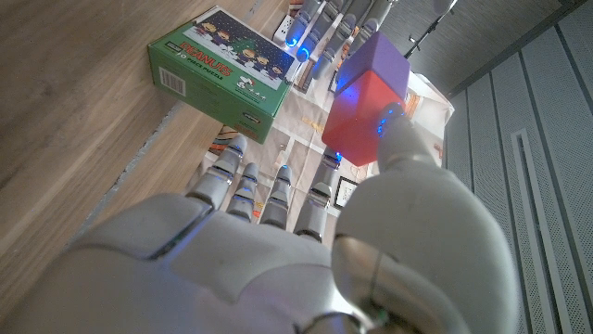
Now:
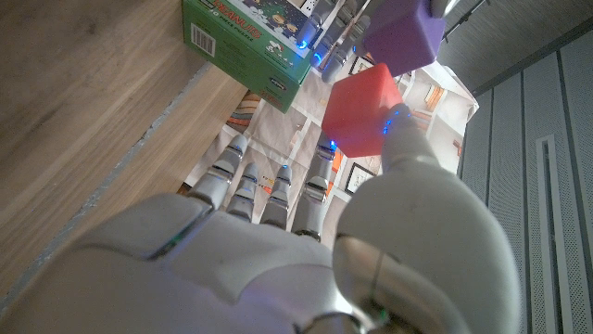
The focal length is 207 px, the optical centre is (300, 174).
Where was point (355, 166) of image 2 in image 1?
[342, 180]
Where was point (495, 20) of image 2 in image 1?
[460, 28]
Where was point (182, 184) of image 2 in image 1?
hidden
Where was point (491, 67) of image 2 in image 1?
[462, 70]
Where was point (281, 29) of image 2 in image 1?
[251, 63]
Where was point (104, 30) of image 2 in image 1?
[62, 89]
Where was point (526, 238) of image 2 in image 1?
[514, 230]
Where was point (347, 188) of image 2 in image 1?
[336, 203]
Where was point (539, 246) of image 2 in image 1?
[527, 236]
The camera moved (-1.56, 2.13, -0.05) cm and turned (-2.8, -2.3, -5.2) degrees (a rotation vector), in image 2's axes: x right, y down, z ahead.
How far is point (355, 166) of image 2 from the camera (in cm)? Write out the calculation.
Match in image 1: (342, 180)
Lens distortion: small
With the camera's turn undone = (342, 180) rotated by (2.8, 2.3, 5.2) degrees = (350, 174)
Shift in y = 174 - 166 = 8 px, too small to triangulate
Depth ≈ 68.0 cm
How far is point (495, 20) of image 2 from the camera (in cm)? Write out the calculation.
Match in image 1: (460, 28)
Lens distortion: small, but non-square pixels can throw off triangulation
Depth ≈ 144.6 cm
